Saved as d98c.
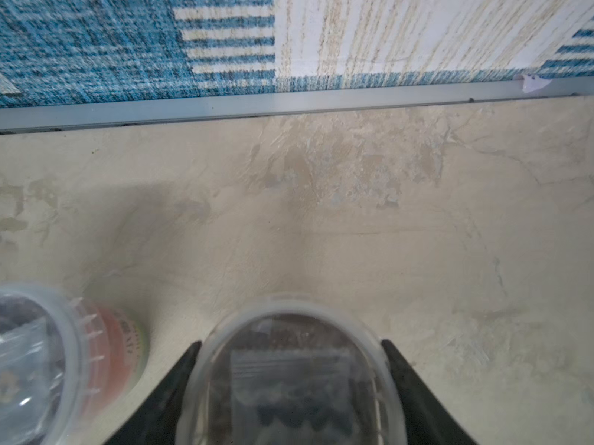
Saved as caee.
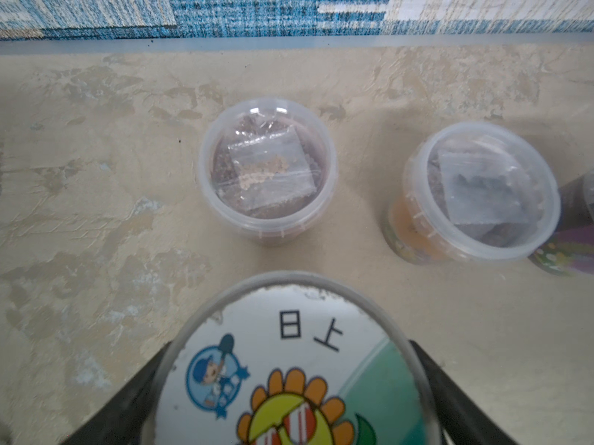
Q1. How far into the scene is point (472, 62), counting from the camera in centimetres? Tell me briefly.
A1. Point (472, 62) is at a depth of 24 cm.

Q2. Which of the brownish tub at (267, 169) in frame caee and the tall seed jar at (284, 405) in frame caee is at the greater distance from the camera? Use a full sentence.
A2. Ranking the brownish tub at (267, 169) in frame caee and the tall seed jar at (284, 405) in frame caee by depth, the farther comes out as the brownish tub.

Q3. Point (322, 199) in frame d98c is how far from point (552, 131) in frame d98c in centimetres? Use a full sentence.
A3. A string stretched from point (552, 131) in frame d98c to point (322, 199) in frame d98c would measure 21 cm.

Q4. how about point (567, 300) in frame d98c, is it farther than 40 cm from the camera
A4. nope

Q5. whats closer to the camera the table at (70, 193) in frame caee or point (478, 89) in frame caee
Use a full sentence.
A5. Between the table at (70, 193) in frame caee and point (478, 89) in frame caee, the lens is nearest to the table at (70, 193) in frame caee.

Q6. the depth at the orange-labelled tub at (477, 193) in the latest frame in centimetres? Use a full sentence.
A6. Relative to the camera, the orange-labelled tub at (477, 193) in the latest frame sits at a depth of 13 cm.

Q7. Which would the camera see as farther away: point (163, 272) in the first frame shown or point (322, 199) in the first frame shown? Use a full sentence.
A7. Between point (163, 272) in the first frame shown and point (322, 199) in the first frame shown, the greater distance from the camera belongs to point (322, 199) in the first frame shown.

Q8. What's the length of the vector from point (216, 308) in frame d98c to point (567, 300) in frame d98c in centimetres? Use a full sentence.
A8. Measured point to point, point (216, 308) in frame d98c and point (567, 300) in frame d98c are 24 cm apart.

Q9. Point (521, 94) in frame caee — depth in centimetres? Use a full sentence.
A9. The distance between the lens and point (521, 94) in frame caee is 23 cm.

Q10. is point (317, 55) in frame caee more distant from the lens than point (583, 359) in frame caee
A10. yep

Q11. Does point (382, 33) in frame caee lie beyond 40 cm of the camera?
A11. nope

